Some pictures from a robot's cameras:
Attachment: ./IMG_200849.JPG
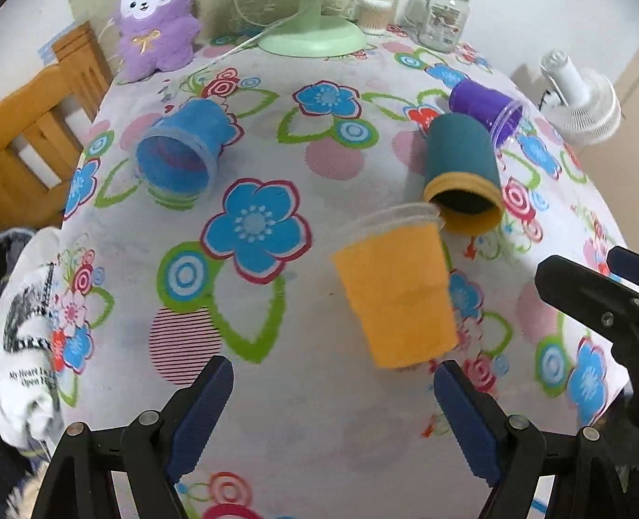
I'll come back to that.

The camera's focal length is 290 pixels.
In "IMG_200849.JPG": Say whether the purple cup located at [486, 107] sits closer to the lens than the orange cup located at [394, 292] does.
No.
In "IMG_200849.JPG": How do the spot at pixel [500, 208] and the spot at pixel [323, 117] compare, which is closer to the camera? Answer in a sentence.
Measured from the camera, the closer of the spot at pixel [500, 208] and the spot at pixel [323, 117] is the spot at pixel [500, 208].
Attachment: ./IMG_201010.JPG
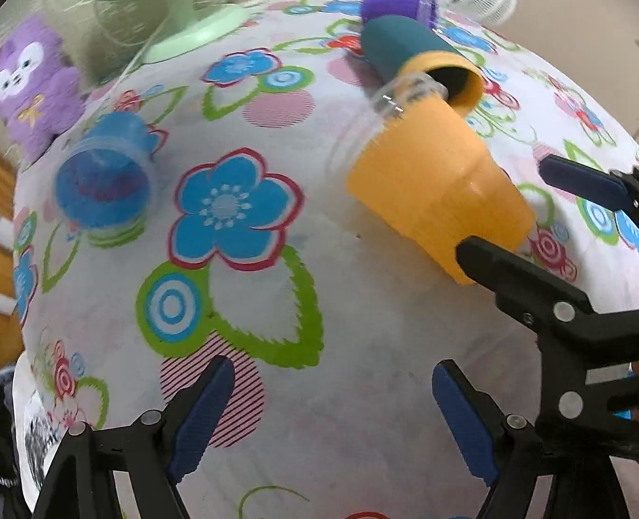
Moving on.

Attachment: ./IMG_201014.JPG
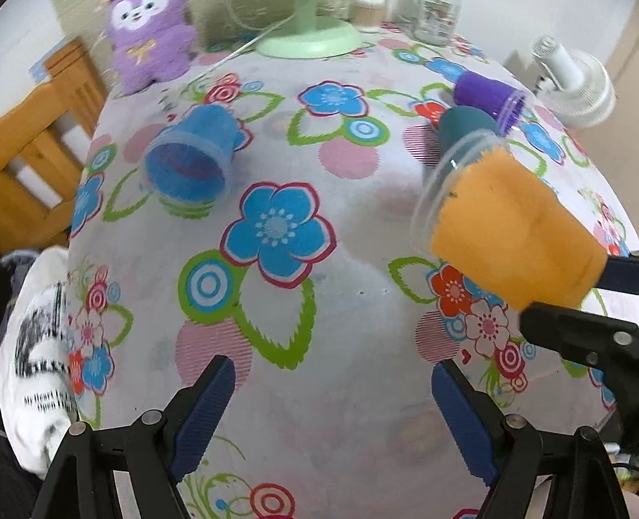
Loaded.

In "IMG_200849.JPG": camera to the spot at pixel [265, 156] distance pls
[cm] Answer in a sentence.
The camera sees the spot at pixel [265, 156] at a depth of 25.2cm.
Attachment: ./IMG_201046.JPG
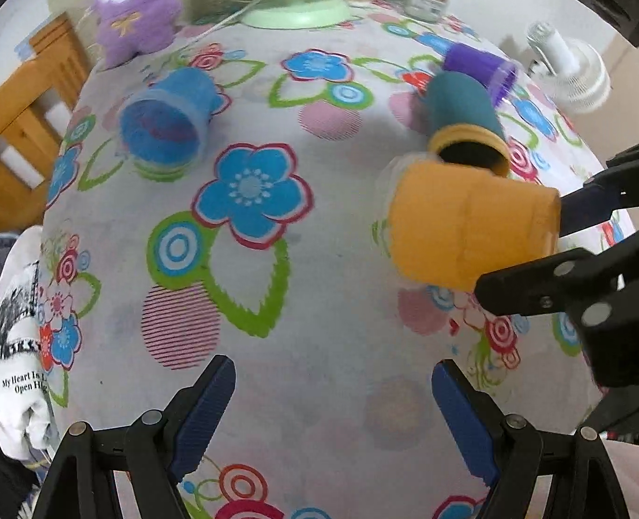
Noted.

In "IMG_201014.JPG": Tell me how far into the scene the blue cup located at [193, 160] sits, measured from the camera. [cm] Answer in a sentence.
The blue cup located at [193, 160] appears at a camera distance of 23.7cm.
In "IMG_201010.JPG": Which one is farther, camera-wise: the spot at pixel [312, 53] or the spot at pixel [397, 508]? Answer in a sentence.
Of the two, the spot at pixel [312, 53] and the spot at pixel [397, 508], the farther is the spot at pixel [312, 53].
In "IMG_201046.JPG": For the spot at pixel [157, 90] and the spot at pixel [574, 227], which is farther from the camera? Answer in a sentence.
Comparing the spot at pixel [157, 90] with the spot at pixel [574, 227], the object at greater depth is the spot at pixel [157, 90].
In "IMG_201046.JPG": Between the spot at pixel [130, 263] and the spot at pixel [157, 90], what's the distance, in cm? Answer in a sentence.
Between the spot at pixel [130, 263] and the spot at pixel [157, 90], the distance is 12.2cm.
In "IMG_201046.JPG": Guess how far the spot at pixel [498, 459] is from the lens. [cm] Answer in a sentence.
The depth at the spot at pixel [498, 459] is 5.2cm.
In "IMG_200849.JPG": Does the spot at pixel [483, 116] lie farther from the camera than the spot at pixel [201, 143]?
Yes.
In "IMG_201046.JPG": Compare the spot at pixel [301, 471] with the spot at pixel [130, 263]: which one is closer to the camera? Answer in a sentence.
Of the spot at pixel [301, 471] and the spot at pixel [130, 263], the camera is closer to the spot at pixel [301, 471].
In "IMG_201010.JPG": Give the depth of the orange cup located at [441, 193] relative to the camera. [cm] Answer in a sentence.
Measured from the camera, the orange cup located at [441, 193] is 10.2cm away.
